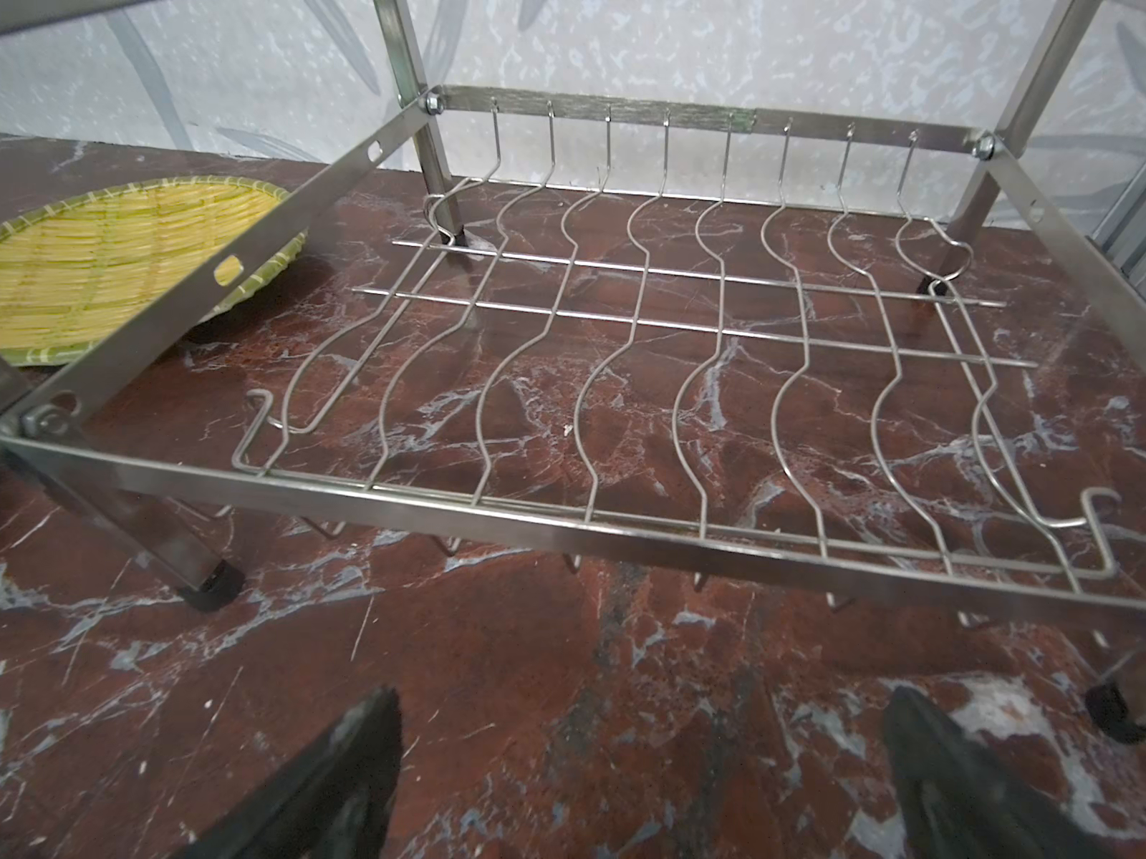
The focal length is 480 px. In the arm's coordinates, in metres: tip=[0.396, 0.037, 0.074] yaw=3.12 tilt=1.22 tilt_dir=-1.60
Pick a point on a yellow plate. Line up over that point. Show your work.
Yellow plate: pixel (69, 266)
Spot straight below the gripper: (626, 781)
Offset right in the picture: about -0.323 m
Offset up in the picture: about 0.234 m
Picture right, in the arm's axes = (cos(yaw), sin(yaw)) = (cos(3.12), sin(3.12)) = (-1.000, 0.022)
Picture up, in the arm's axes = (-sin(yaw), cos(yaw)) = (-0.022, -1.000)
Move = offset right * picture right + offset up * picture up = -0.323 * (-1.000, 0.022) + 0.234 * (-0.022, -1.000) = (0.318, -0.241) m
Target = tip + move = (0.396, 0.037) + (0.318, -0.241) = (0.714, -0.204) m
Length of the move = sqrt(0.318^2 + (-0.241)^2) = 0.399 m
Lined up before moving (within 0.02 m)? 0.399 >= 0.02, so no
